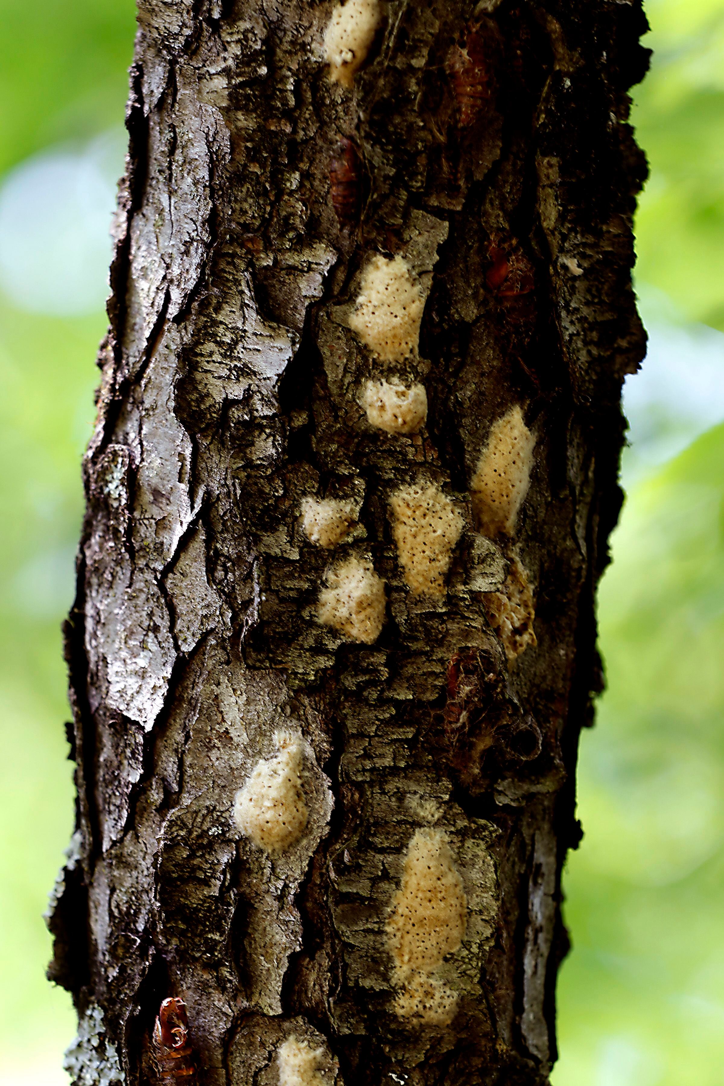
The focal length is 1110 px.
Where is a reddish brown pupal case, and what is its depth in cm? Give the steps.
Location: (471, 76)
Edge pixels: (468, 127), (472, 28)
Size in the image = sqrt((472 - 468)^2 + (127 - 28)^2) = 99 px
Actual size ≈ 2.5 cm
Depth = focal length * actual size / size in the image = 1110 * 2.5 / 99 = 28.0 cm
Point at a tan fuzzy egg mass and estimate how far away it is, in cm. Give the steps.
Location: (427, 907)
Edge pixels: (418, 971), (436, 830)
Size in the image = sqrt((436 - 418)^2 + (971 - 830)^2) = 142 px
Actual size ≈ 3.5 cm
Depth = focal length * actual size / size in the image = 1110 * 3.5 / 142 = 27.4 cm
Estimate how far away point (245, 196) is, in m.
0.28
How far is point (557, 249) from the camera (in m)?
0.29
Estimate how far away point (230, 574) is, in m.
0.28
